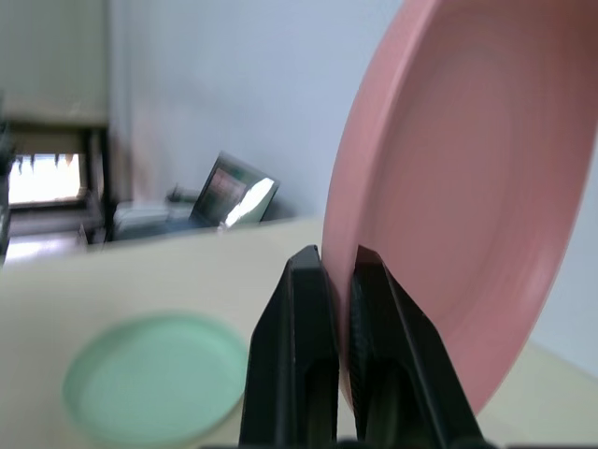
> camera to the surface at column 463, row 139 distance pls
approximately 139 millimeters
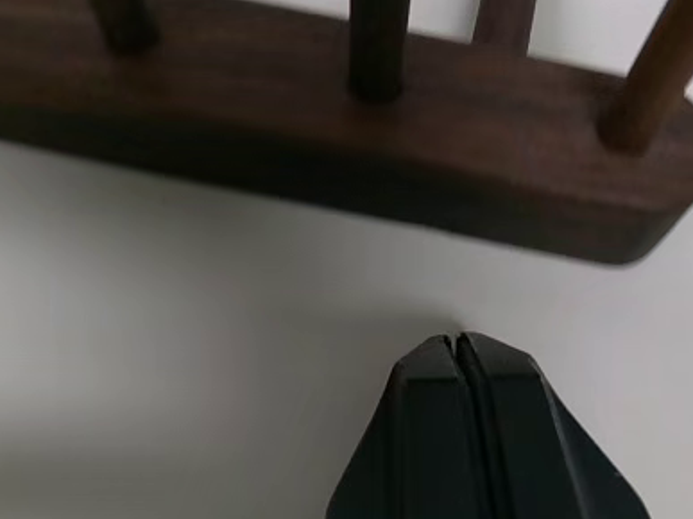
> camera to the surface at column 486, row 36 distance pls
approximately 124 millimeters
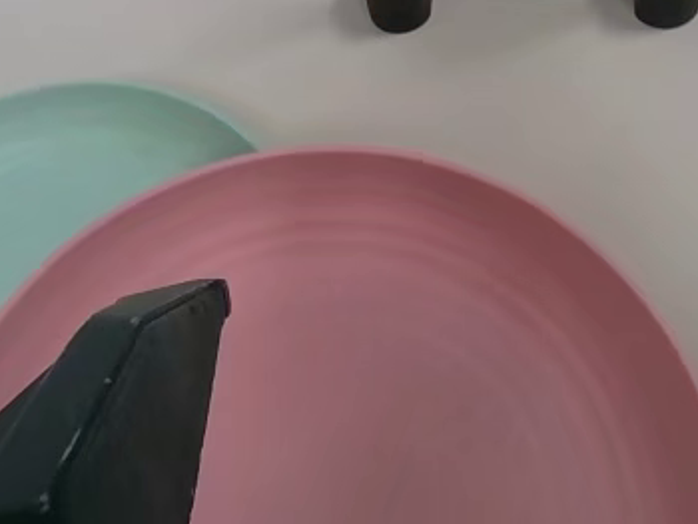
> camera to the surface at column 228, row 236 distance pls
approximately 236 millimeters
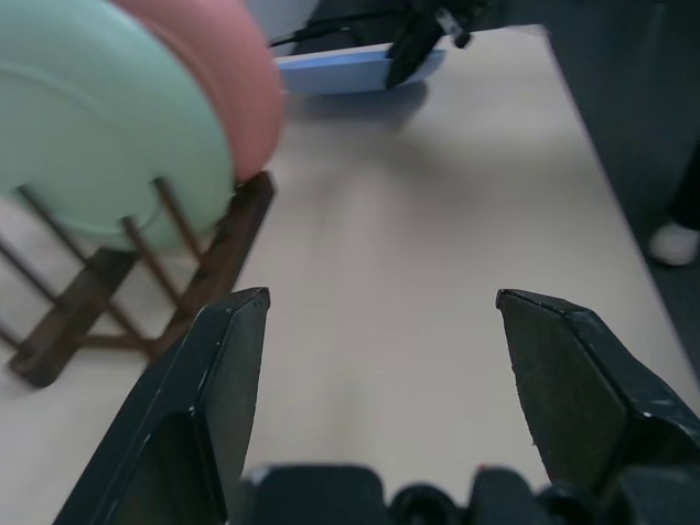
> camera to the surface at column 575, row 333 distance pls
approximately 73 millimeters
